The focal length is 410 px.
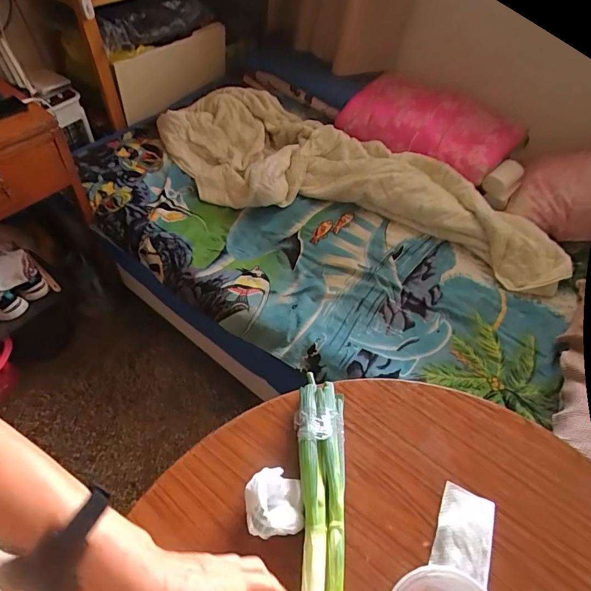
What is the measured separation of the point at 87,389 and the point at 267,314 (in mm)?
726

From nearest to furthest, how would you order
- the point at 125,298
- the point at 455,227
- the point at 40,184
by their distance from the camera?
the point at 40,184
the point at 455,227
the point at 125,298

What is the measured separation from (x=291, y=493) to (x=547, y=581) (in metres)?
0.354

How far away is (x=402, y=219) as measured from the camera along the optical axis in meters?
1.264

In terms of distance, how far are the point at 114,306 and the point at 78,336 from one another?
0.161 m

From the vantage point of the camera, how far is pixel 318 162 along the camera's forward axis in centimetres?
129.2

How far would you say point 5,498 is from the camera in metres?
0.320

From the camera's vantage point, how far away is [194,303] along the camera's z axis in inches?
45.91

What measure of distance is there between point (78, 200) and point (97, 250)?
283mm

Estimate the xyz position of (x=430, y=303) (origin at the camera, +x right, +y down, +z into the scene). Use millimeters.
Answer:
(376, 23, 1134)

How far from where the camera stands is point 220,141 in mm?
1360

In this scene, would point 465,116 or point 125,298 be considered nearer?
point 465,116

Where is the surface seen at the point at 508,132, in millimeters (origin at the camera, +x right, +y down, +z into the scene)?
(680, -519, 1301)

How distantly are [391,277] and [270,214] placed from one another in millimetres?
415

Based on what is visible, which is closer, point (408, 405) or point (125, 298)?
point (408, 405)

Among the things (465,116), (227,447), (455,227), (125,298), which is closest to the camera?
(227,447)

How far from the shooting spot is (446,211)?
1.208 meters

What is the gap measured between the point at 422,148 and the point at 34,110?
112.5 cm

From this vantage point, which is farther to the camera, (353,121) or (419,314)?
(353,121)

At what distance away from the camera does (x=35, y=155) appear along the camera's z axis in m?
0.980

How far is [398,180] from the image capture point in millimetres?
1261

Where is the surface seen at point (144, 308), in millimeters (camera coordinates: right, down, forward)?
(-568, 50, 1532)

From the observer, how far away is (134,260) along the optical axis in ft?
4.110
